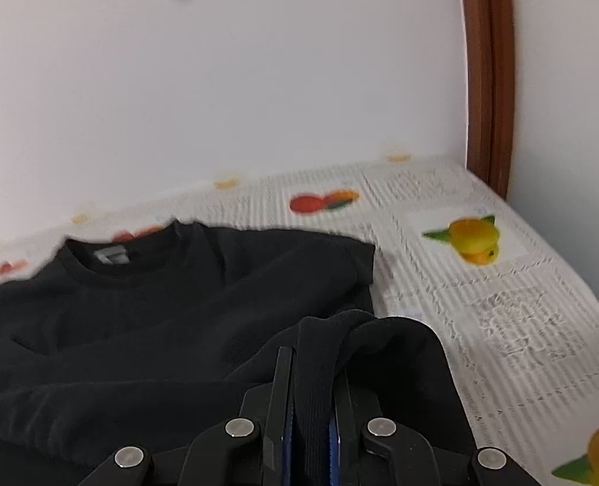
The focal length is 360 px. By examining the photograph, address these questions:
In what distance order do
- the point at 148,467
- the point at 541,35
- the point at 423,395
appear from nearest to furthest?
the point at 148,467
the point at 423,395
the point at 541,35

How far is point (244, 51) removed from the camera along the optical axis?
0.41 metres

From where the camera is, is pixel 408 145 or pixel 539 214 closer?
pixel 539 214

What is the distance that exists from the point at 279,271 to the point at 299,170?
0.847 feet

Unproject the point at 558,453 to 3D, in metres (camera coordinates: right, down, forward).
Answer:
(0.151, 0.121, 0.141)

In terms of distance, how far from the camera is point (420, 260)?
1.010 ft

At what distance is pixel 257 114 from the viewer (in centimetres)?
46.0

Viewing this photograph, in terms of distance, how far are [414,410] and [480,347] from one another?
12.8 cm

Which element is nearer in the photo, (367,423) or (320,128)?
(367,423)

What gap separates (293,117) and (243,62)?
10.2cm

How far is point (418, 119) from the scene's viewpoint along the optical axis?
0.48 m

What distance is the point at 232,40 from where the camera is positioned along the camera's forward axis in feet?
1.32

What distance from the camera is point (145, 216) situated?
0.47 meters

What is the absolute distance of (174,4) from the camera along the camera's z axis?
36.6 cm

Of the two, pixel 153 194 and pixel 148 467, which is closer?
pixel 148 467

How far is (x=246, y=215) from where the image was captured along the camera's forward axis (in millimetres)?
424

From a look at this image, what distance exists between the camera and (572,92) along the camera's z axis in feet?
0.95

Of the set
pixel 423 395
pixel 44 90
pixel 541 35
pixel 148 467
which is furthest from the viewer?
pixel 44 90

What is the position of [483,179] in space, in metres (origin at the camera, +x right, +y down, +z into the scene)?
(0.279, -0.101, 0.492)

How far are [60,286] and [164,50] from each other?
0.32 metres

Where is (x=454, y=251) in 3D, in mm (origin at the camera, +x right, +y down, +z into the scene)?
(144, 6, 311)

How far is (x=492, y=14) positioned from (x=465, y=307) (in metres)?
0.39

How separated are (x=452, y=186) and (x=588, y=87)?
0.716 feet
